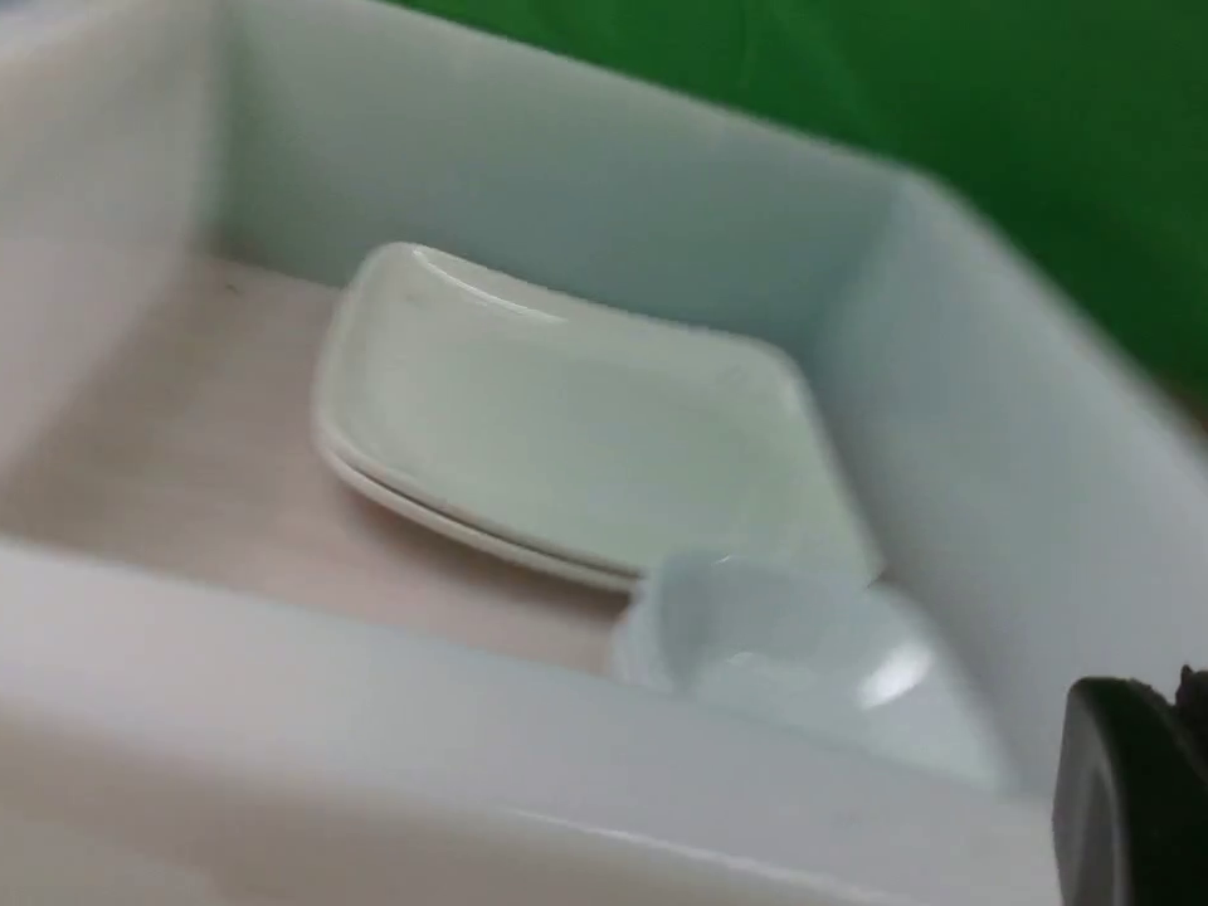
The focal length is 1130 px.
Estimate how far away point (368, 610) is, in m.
0.370
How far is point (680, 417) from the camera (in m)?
0.542
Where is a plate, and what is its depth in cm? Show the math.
Location: (603, 432)
Opposite edges: (324, 357), (854, 506)
Size in the image = sqrt((854 - 324)**2 + (506 - 357)**2) = 551 px
Actual size ~ 23.2 cm
Distance from the camera = focal length * actual size / size in the image = 1130 * 23.2 / 551 = 47.6 cm
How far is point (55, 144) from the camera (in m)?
0.373
